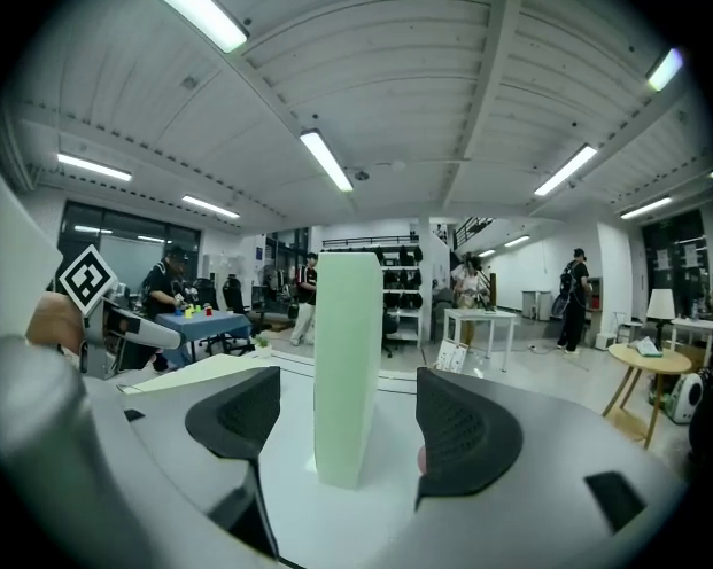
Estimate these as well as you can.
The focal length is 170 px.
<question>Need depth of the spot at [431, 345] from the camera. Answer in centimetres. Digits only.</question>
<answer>296.8</answer>
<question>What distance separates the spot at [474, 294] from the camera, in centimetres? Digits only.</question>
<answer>242.4</answer>
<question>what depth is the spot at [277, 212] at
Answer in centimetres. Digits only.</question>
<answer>388.8</answer>
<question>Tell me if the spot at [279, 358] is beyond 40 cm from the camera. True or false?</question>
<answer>true</answer>
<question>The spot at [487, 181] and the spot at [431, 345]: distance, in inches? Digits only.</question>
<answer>122.1</answer>
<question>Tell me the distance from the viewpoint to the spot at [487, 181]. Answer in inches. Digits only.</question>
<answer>92.5</answer>
